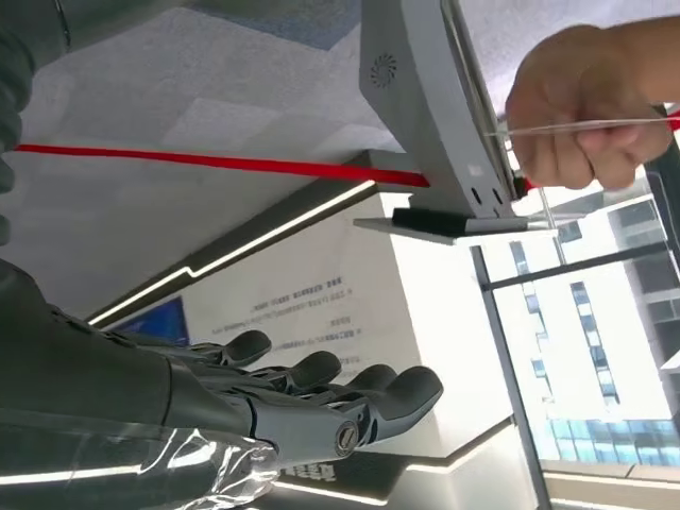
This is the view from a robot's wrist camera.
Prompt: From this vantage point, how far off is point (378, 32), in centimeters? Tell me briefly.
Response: From the viewpoint of this photo, point (378, 32) is 134.4 cm away.

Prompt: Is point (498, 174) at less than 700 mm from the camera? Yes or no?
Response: No.

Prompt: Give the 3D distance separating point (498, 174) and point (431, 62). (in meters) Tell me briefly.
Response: From point (498, 174) to point (431, 62) it is 0.357 m.

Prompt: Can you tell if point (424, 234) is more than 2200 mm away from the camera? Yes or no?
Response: No.

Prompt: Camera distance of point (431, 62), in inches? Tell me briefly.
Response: From where the picture was taken, point (431, 62) is about 49.7 in away.

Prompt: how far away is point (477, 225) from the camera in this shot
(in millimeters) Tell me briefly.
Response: Looking through the camera, point (477, 225) is about 1094 mm away.

